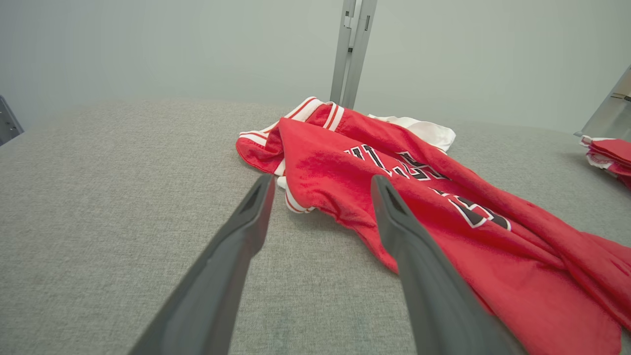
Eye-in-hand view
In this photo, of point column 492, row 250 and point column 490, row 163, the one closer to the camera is point column 492, row 250.
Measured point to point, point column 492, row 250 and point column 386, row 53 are 611 mm apart.
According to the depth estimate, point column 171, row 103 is 390 mm from the camera.
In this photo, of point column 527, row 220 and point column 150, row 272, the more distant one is point column 527, row 220.
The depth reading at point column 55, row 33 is 578 mm.
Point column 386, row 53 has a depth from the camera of 666 mm.
